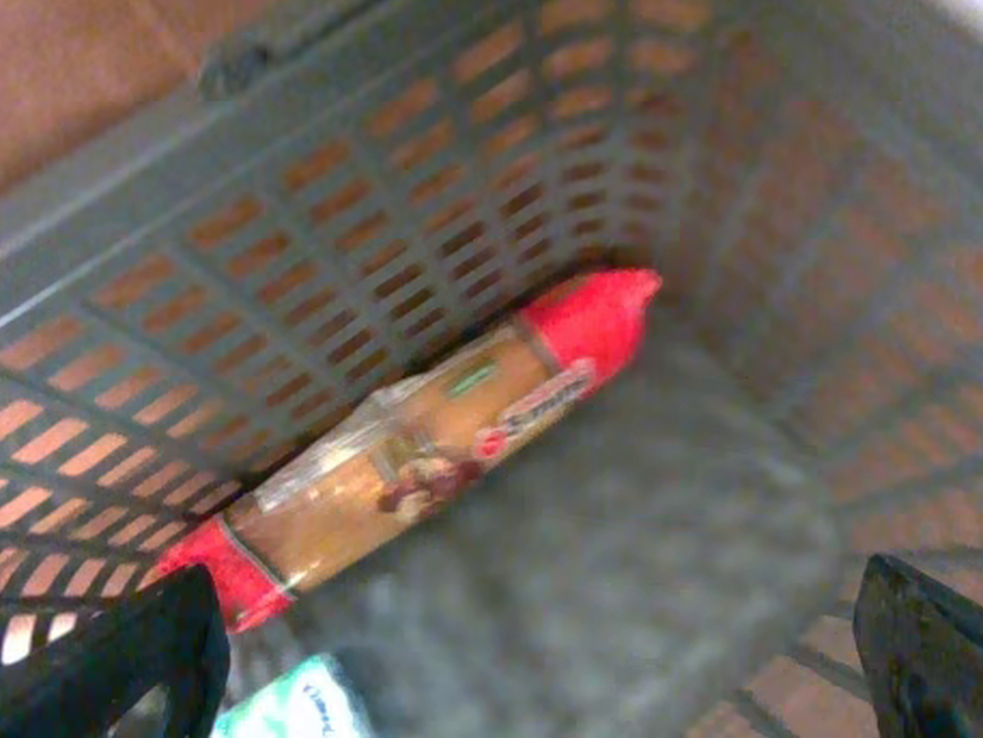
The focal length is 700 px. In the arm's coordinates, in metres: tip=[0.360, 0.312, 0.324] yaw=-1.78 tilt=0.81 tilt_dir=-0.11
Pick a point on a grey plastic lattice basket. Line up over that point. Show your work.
Grey plastic lattice basket: at (925, 381)
Where the gripper would land: (594, 608)
Error right in the picture ~ 0.126 m
Error up in the picture ~ 0.079 m
Picture right, in the arm's axes = (cos(yaw), sin(yaw)) = (cos(-1.78), sin(-1.78)) = (-0.208, -0.978)
Picture up, in the arm's axes = (-sin(yaw), cos(yaw)) = (0.978, -0.208)
Move = error right * picture right + error up * picture up = 0.126 * (-0.208, -0.978) + 0.079 * (0.978, -0.208) = (0.051, -0.140) m
Target = tip + move = (0.360, 0.312) + (0.051, -0.140) = (0.411, 0.172) m
Length of the move = sqrt(0.051**2 + (-0.140)**2) = 0.149 m
Lined up before moving (within 0.02 m)? 0.149 >= 0.02, so no
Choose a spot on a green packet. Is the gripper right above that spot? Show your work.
Green packet: at (306, 704)
Where the gripper would land: (594, 608)
Error right in the picture ~ -0.147 m
Error up in the picture ~ -0.050 m
Picture right, in the arm's axes = (cos(yaw), sin(yaw)) = (cos(-1.78), sin(-1.78)) = (-0.208, -0.978)
Picture up, in the arm's axes = (-sin(yaw), cos(yaw)) = (0.978, -0.208)
Move = error right * picture right + error up * picture up = -0.147 * (-0.208, -0.978) + (-0.050) * (0.978, -0.208) = (-0.018, 0.154) m
Target = tip + move = (0.360, 0.312) + (-0.018, 0.154) = (0.342, 0.466) m
Length of the move = sqrt((-0.018)**2 + 0.154**2) = 0.155 m
Lined up (within 0.02 m)? 0.155 >= 0.02, so no
